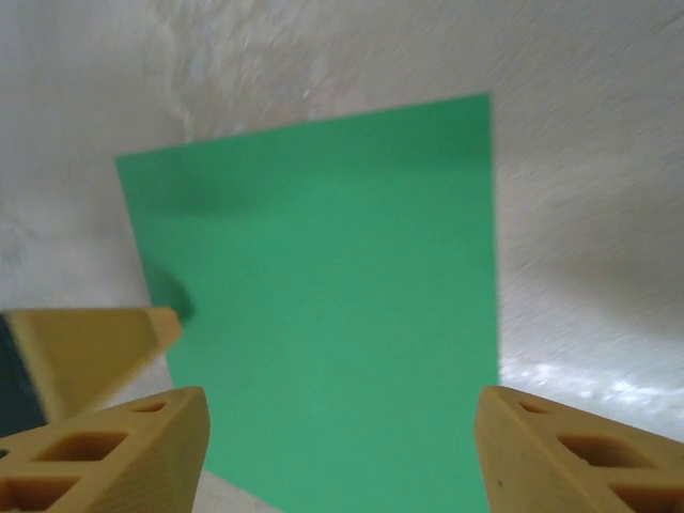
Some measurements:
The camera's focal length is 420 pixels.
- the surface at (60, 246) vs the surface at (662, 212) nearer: the surface at (662, 212)
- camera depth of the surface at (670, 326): 4 in
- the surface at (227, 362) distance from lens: 9 in
